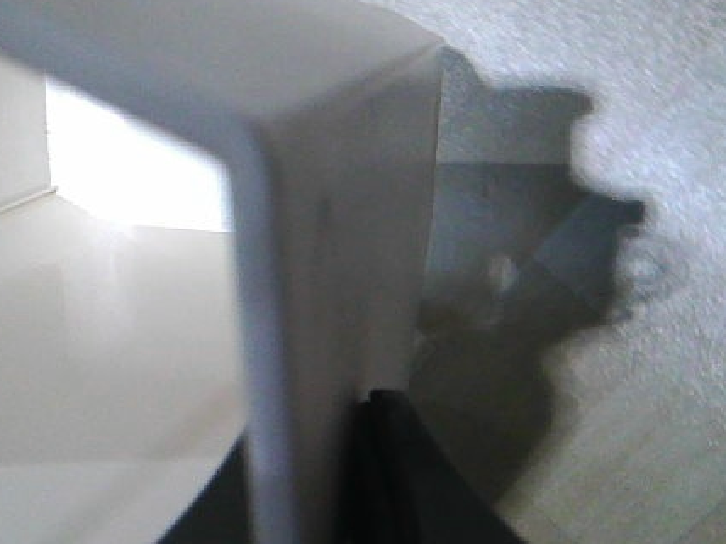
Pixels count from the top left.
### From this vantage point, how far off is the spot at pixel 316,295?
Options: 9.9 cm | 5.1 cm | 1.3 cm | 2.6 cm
9.9 cm

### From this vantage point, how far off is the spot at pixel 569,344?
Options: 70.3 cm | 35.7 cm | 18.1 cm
70.3 cm

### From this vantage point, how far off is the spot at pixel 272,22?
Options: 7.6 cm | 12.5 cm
12.5 cm

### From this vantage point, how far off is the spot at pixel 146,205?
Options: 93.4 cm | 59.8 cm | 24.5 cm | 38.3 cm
59.8 cm

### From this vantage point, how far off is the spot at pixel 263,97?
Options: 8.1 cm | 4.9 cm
8.1 cm

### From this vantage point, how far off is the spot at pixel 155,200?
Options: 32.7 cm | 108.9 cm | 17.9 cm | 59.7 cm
59.7 cm

